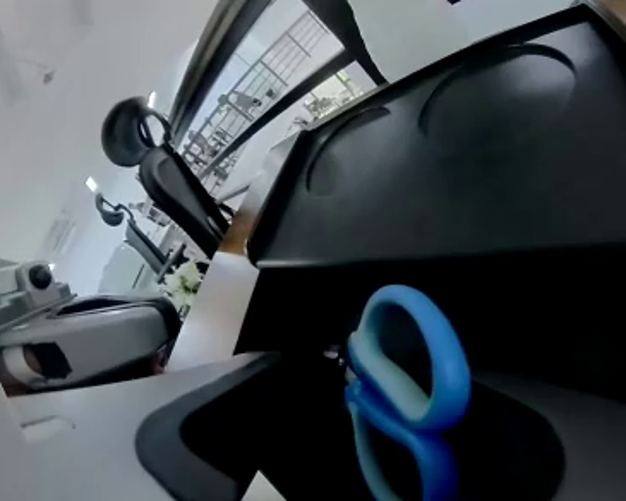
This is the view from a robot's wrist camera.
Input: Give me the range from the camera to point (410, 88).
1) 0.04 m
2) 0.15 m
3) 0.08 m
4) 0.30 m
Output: 2
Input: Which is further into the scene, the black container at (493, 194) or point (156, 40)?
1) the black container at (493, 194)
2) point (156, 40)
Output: 2
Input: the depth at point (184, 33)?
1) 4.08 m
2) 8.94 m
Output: 1
